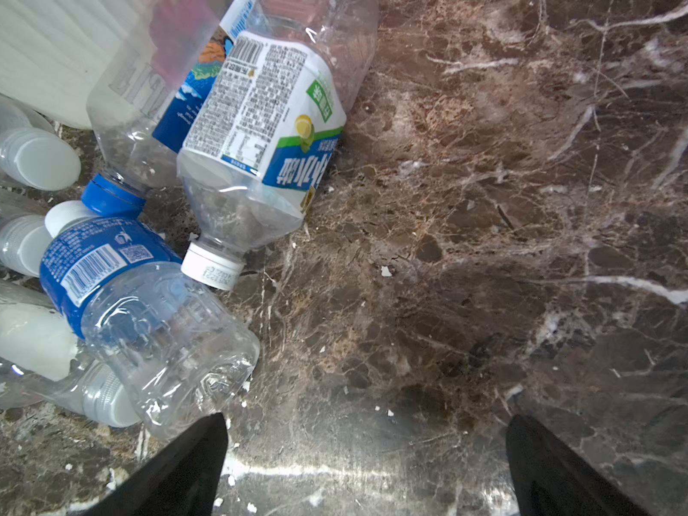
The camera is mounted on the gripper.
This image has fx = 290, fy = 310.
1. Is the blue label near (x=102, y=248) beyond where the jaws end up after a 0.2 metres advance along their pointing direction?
no
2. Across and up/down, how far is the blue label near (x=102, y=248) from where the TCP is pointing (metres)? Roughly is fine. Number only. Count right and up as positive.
[-0.14, 0.02]
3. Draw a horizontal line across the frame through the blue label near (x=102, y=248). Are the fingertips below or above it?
below
